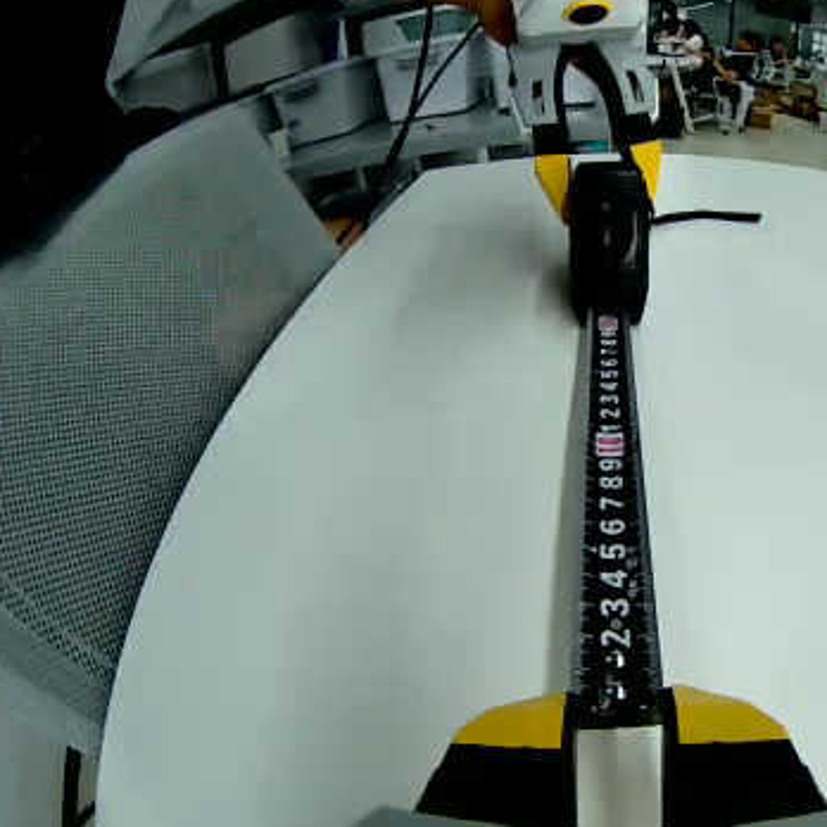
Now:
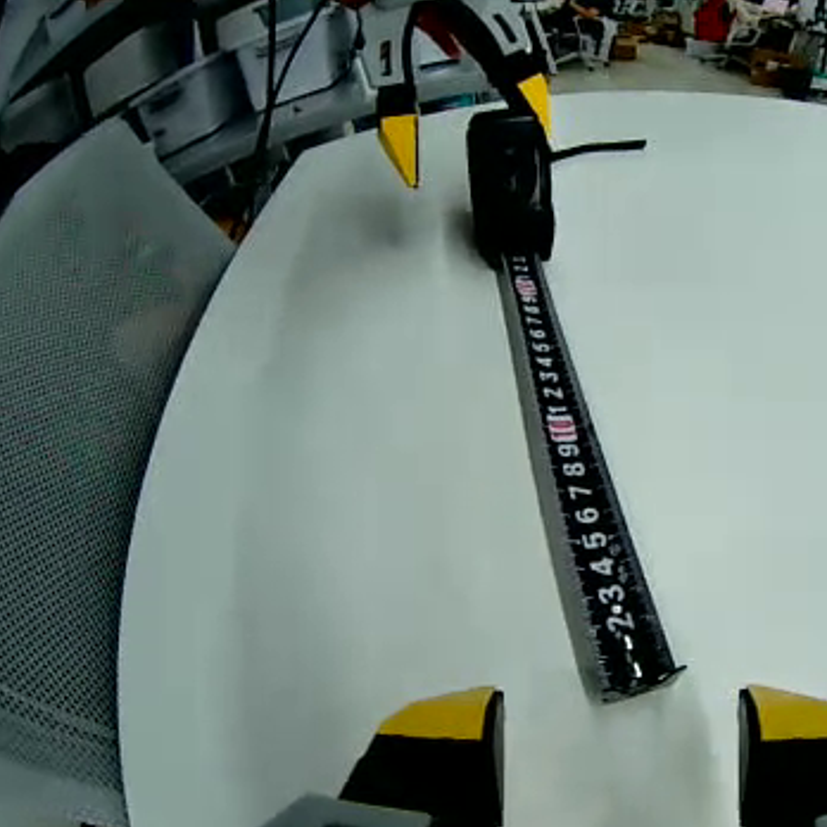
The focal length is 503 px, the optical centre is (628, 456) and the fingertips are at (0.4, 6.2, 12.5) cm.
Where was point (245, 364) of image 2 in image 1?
[326, 367]
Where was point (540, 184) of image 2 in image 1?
[637, 243]
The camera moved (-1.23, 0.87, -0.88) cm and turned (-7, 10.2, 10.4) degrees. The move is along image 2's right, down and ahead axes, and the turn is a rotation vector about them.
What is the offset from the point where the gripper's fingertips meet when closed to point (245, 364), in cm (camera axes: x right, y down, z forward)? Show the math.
In image 1: (326, 367)
Lens distortion: too large to triangulate
Depth by eye: about 22.2 cm
Right of the camera: about -21.7 cm
Down from the camera: about -5.2 cm
Offset = (right, down, depth) - fingertips = (-21.7, -5.2, 22.2) - (0.4, 6.2, 12.5) = (-22.1, -11.4, 9.7) cm
Would the fingertips close on that exact spot? no
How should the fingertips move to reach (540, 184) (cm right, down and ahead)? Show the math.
In image 1: (637, 243)
Lens distortion: too large to triangulate
Depth by eye: about 24.3 cm
Right of the camera: about -4.8 cm
Down from the camera: about -14.9 cm
Offset = (right, down, depth) - fingertips = (-4.8, -14.9, 24.3) - (0.4, 6.2, 12.5) = (-5.2, -21.1, 11.8) cm
Would the fingertips close on that exact spot? no
